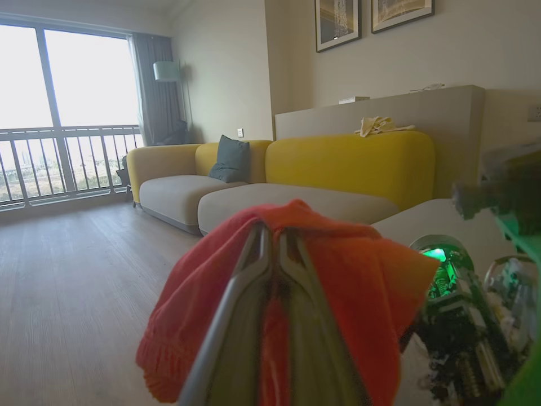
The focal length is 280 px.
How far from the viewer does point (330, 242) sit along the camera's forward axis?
95 mm

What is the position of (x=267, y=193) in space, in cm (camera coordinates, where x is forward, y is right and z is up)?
(151.1, -1.4, 5.0)

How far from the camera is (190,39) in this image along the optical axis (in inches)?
118.58

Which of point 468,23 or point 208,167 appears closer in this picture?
point 468,23

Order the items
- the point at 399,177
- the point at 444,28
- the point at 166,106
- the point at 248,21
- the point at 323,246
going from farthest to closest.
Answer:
the point at 166,106, the point at 248,21, the point at 444,28, the point at 399,177, the point at 323,246

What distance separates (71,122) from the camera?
2.941m

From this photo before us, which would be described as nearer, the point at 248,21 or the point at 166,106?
the point at 248,21

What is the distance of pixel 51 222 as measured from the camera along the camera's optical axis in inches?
102.18

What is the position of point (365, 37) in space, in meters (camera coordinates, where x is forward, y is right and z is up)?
(1.850, 0.659, 1.153)

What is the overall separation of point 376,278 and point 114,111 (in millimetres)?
3733

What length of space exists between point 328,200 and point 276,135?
47.29 inches

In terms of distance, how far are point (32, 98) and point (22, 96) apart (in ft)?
0.250

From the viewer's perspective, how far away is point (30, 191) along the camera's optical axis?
2.817 meters

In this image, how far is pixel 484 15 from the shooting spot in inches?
52.31

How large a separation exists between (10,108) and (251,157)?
2468 mm

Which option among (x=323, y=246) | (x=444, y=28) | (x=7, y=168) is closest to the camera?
(x=323, y=246)

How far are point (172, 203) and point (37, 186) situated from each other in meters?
1.866

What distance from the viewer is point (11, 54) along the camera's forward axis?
2.535 meters

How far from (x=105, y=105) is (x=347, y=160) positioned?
2918 millimetres

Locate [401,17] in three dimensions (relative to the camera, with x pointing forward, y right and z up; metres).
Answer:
(1.636, 0.818, 1.164)

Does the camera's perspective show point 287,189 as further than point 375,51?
No

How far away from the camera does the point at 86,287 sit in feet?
4.491

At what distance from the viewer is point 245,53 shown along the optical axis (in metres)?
2.411
